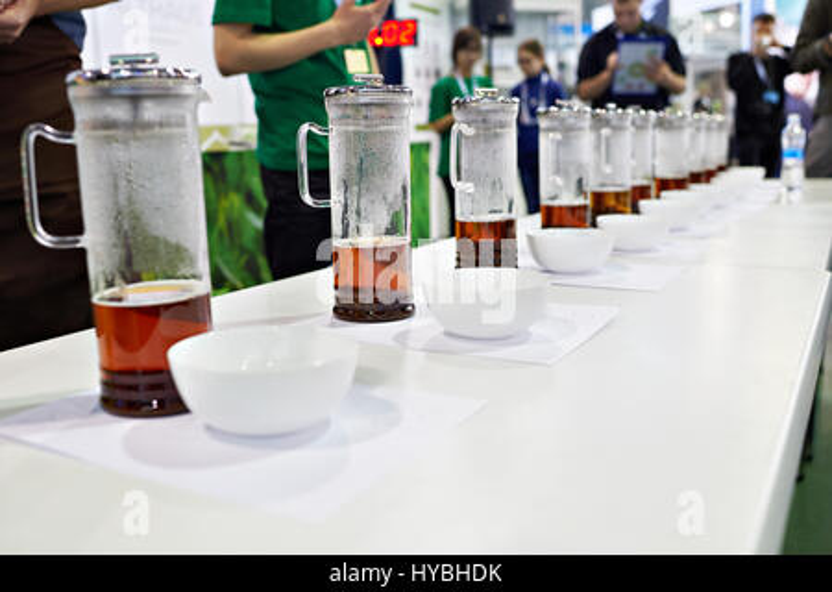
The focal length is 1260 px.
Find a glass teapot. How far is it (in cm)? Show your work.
Position in the image: (137, 221)
Opposite edges: (126, 58), (148, 413)
Size in the image = √((148 − 126)² + (413 − 58)²) = 356 px
True size ≈ 26.4 cm
Depth = focal length × true size / size in the image = 1260 × 26.4 / 356 = 93.4 cm
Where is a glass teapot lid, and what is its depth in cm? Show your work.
Position in the image: (134, 78)
Opposite edges: (67, 78), (200, 76)
Size in the image = √((200 − 67)² + (78 − 76)²) = 133 px
True size ≈ 9.5 cm
Depth = focal length × true size / size in the image = 1260 × 9.5 / 133 = 90.0 cm
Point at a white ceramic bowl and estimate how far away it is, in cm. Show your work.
Position in the image: (263, 378)
Opposite edges: (174, 380), (354, 372)
Size in the image = √((354 − 174)² + (380 − 372)²) = 180 px
True size ≈ 12.2 cm
Depth = focal length × true size / size in the image = 1260 × 12.2 / 180 = 85.4 cm
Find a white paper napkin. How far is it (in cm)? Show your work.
Position in the image: (514, 348)
Opposite edges: (333, 330), (614, 315)
Size in the image = √((614 − 333)² + (330 − 315)²) = 281 px
True size ≈ 25.4 cm
Depth = focal length × true size / size in the image = 1260 × 25.4 / 281 = 113.9 cm
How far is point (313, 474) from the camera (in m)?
0.826
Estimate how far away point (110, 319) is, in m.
0.933
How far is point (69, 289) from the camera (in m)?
1.527
